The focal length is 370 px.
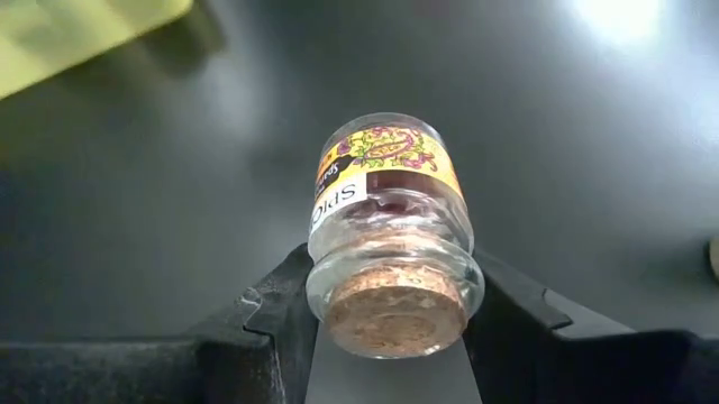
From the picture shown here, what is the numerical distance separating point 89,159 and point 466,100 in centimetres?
29.7

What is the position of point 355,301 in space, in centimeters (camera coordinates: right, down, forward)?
(0.0, 2.0, 7.3)

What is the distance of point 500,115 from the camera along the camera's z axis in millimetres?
277

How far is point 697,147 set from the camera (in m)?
0.261

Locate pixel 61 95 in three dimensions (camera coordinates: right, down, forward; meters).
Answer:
(-0.248, -0.088, 0.303)

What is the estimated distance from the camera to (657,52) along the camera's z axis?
285mm

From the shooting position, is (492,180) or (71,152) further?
(71,152)

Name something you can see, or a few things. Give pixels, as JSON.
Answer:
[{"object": "cork-stoppered glass spice jar", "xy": [390, 240]}]

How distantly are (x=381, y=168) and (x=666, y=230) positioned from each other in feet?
0.851

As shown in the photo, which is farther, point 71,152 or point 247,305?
point 71,152

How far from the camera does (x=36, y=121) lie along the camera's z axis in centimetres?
29.7

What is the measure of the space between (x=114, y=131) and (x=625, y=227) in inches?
15.21

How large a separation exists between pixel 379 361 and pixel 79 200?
24.9cm

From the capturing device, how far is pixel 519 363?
6.8cm

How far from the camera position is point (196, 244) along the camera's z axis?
25.9cm

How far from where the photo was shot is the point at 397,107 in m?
0.283

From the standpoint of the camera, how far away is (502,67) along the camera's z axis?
0.946 ft

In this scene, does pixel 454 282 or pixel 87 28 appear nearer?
pixel 454 282
